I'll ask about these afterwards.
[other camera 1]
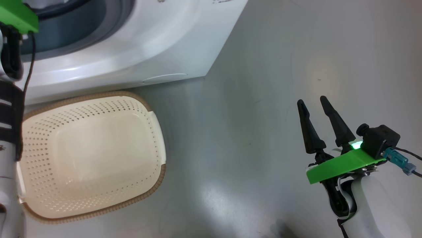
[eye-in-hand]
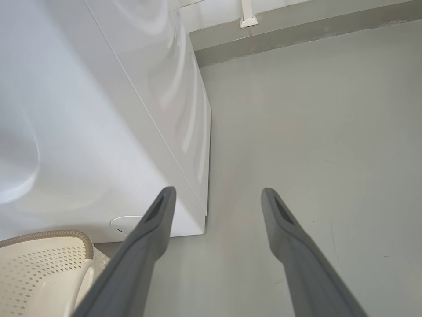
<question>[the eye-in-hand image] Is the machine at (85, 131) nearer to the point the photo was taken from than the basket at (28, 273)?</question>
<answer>yes</answer>
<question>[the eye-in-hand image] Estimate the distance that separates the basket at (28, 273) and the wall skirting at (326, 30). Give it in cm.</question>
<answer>95.0 cm</answer>
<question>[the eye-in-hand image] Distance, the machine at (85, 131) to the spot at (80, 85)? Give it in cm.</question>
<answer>5.0 cm</answer>
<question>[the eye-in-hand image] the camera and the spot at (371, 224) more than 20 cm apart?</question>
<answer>yes</answer>
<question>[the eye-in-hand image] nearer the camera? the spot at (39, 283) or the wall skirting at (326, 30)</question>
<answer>the spot at (39, 283)</answer>
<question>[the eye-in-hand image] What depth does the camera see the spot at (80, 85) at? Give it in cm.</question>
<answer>15.7 cm</answer>
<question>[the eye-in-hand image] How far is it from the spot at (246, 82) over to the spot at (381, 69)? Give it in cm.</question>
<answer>32.6 cm</answer>
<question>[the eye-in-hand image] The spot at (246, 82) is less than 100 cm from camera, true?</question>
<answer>yes</answer>
